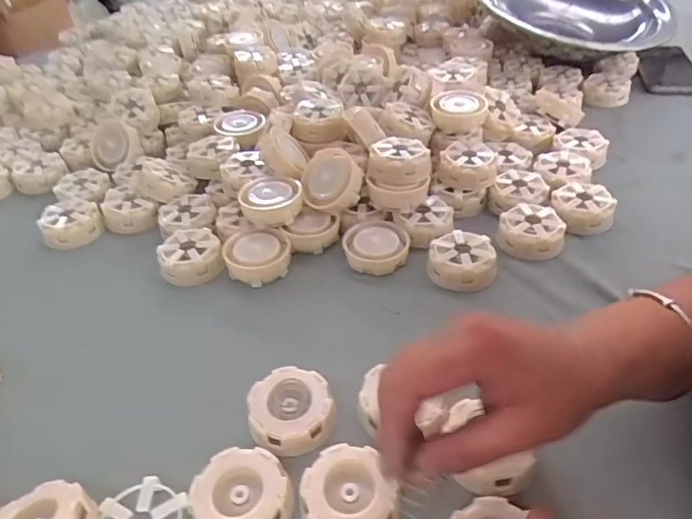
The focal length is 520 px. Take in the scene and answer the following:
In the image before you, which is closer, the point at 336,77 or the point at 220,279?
the point at 220,279

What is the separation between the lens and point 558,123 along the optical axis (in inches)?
24.83

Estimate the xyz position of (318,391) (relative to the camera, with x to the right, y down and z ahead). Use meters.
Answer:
(-0.020, 0.096, 0.380)

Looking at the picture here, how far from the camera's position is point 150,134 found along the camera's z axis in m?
0.647

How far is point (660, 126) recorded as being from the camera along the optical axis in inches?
25.11

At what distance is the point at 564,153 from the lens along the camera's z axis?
57.9cm

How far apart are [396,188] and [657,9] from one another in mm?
479

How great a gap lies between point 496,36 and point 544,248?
0.451 m

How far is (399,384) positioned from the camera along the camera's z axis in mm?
259

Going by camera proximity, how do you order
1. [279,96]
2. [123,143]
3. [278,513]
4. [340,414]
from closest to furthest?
[278,513], [340,414], [123,143], [279,96]

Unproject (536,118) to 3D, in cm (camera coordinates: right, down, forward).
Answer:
(23.0, -17.0, 63.3)

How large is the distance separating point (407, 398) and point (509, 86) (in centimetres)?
57.8

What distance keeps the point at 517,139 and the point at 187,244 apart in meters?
0.393

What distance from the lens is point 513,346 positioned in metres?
0.259

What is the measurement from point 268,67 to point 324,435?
0.509 m

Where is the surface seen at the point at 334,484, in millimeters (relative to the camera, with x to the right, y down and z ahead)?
(-7, 142, 332)

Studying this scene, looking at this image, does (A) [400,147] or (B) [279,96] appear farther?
(B) [279,96]

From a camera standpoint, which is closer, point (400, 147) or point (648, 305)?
point (648, 305)

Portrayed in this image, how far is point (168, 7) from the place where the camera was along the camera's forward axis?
975 millimetres

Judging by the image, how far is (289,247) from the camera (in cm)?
50.5

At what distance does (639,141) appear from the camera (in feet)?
2.024

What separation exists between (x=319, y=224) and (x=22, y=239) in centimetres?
30.6

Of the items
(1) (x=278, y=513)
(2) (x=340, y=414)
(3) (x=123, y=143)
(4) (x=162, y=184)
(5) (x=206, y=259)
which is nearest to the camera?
(1) (x=278, y=513)
